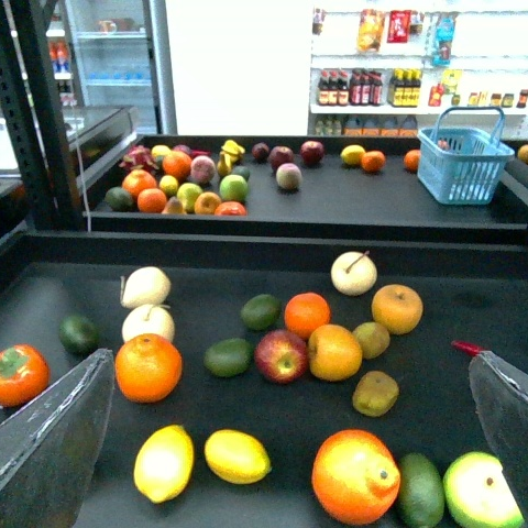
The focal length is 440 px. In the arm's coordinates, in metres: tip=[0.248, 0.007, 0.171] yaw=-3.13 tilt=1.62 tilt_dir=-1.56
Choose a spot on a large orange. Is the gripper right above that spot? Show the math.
Large orange: pixel (354, 472)
Where the gripper would land: below the picture
Gap right in the picture: about 0.089 m
Gap up in the picture: about 0.234 m
Picture right, in the arm's axes = (cos(yaw), sin(yaw)) = (cos(-3.13), sin(-3.13)) = (-1.000, -0.012)
Picture up, in the arm's axes = (-sin(yaw), cos(yaw)) = (0.012, -1.000)
Move = gap right * picture right + gap up * picture up = 0.089 * (-1.000, -0.012) + 0.234 * (0.012, -1.000) = (-0.086, -0.235) m
New position = tip + move = (0.248, 0.007) + (-0.086, -0.235) = (0.162, -0.228) m
Length of the move = sqrt((-0.086)^2 + (-0.235)^2) = 0.250 m
Lined up (within 0.02 m)? 0.250 >= 0.02, so no
